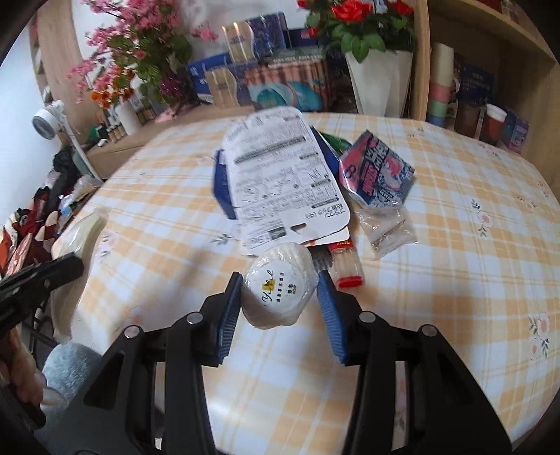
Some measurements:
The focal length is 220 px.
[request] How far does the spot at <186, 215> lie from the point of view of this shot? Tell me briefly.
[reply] 28.2 cm from the camera.
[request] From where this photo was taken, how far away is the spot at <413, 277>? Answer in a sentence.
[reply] That's 17.1 cm.
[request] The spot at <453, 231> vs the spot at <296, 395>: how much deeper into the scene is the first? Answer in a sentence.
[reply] Depth difference is 6.6 cm.
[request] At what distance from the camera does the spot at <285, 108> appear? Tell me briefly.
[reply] 24.0 cm or so.
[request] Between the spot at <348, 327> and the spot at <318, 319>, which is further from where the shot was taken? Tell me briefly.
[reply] The spot at <318, 319>, by depth.
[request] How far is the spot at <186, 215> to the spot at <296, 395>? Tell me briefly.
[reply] Roughly 25.6 cm in a straight line.
